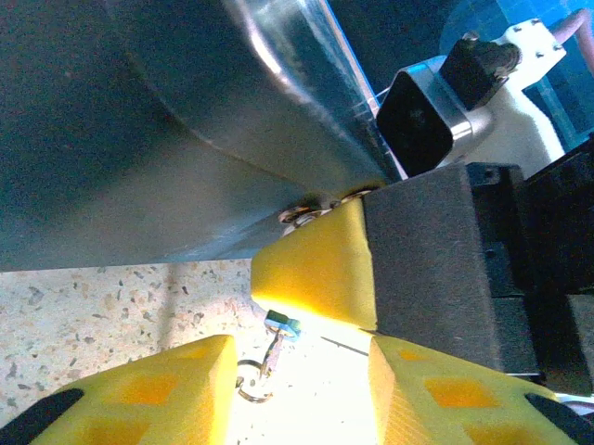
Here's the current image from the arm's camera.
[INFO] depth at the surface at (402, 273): 9.2 centimeters
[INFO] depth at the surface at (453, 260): 9.2 centimeters
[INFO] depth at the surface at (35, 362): 9.5 centimeters
